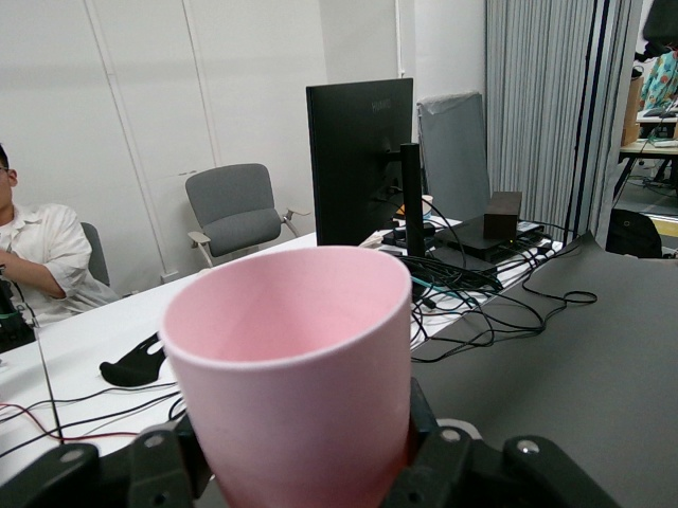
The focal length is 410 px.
Query: Estimate the distance from the camera to point (114, 55). Give it in meters.
Result: 1.82
Query: Estimate the real-world distance between point (539, 284) and point (29, 52). Give it in meters.
Result: 2.05
Query: I'm trying to tell which is farther from the camera, point (29, 52) or point (291, 328).
Result: point (29, 52)
Query: How much more distant than point (373, 406) is point (20, 68), in meters?
Result: 1.54
Query: Between point (539, 284) and point (219, 251), which is nearer the lens?
Result: point (539, 284)
